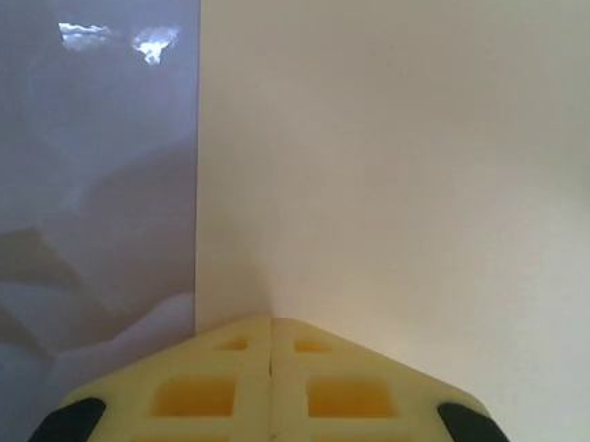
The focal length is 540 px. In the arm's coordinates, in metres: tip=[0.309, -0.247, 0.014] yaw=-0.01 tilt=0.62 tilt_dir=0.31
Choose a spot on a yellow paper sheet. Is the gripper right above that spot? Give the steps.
Yellow paper sheet: pixel (451, 6)
Spot straight below the gripper: (268, 339)
Gap right in the image ≈ 0.039 m
Gap up in the image ≈ 0.057 m
Image right, in the arm's axes = (cos(yaw), sin(yaw)) = (cos(-0.01), sin(-0.01)) = (1.000, -0.010)
Image up, in the arm's axes = (-sin(yaw), cos(yaw)) = (0.010, 1.000)
Move = gap right · image right + gap up · image up = 0.039 · (1.000, -0.010) + 0.057 · (0.010, 1.000) = (0.040, 0.057) m
New position = tip + move = (0.309, -0.247) + (0.040, 0.057) = (0.349, -0.190) m
Distance to move = √(0.040² + 0.057²) = 0.070 m
Lined up (within 0.02 m)? 0.070 ≥ 0.02, so no
